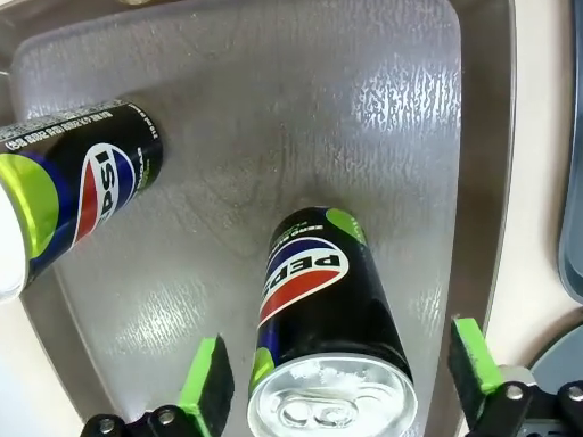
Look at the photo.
- How far away does the spot at (152, 393) sit from the point where this was shot, in centimetres? No need to be exact. Just the number.
= 27
- I'd like the distance from the camera to the spot at (87, 346). (Unit: centimetres) No need to be exact. Just the number.
= 25
- Which is farther out, the spot at (371, 362) or the spot at (329, 198)?
= spot at (329, 198)
- Let me know whether the spot at (220, 120) is farther from the camera than 15 cm. True or false?
= true
- Quick one: depth of the spot at (23, 75), in centimetres? No need to be exact. Just the number.
= 18
- Depth estimate for the spot at (511, 141), please. (Unit: centimetres) No need to be exact. Just the number.
= 20
